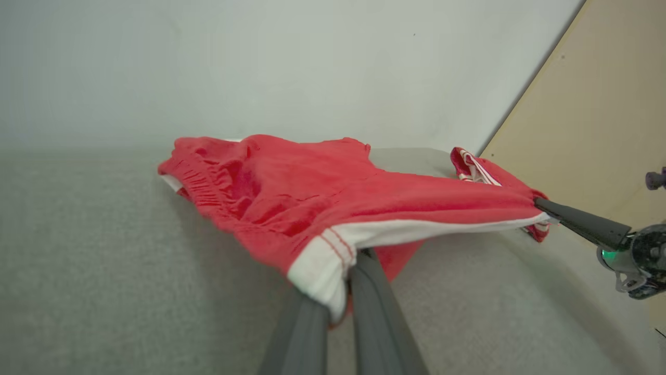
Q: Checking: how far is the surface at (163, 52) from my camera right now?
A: I'd say 0.381 metres.
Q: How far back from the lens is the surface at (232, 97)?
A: Roughly 0.473 metres from the viewpoint.
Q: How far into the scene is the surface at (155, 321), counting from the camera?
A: Looks like 0.123 metres.
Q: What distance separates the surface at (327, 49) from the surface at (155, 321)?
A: Somewhere around 0.511 metres.
